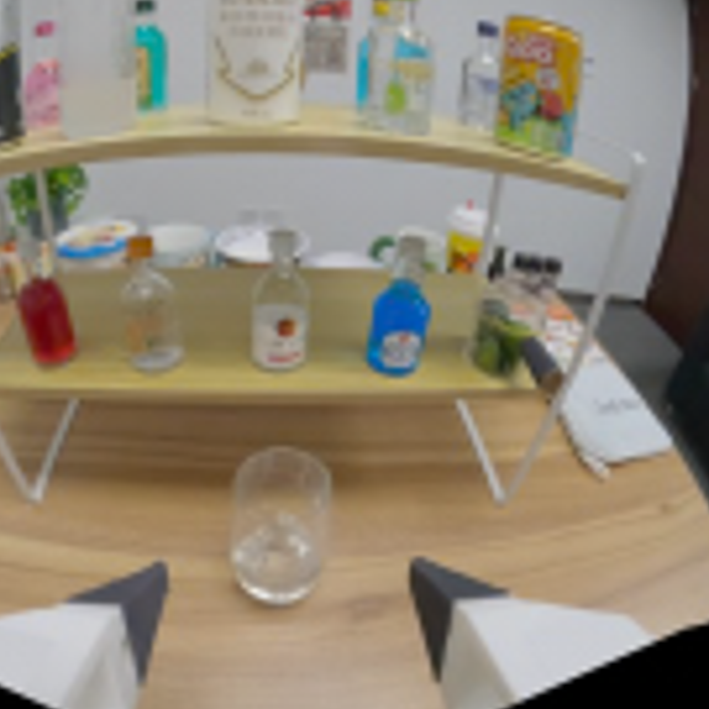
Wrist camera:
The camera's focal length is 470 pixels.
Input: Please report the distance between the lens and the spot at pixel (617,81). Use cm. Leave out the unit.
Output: 185.3
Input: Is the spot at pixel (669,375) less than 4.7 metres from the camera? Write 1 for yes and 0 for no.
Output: 1
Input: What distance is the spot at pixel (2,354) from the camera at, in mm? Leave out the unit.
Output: 296
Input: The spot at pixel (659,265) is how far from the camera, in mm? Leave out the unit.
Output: 2532
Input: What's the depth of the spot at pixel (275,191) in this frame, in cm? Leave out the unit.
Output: 198.8
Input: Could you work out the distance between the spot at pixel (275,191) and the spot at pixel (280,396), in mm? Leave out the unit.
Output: 1871
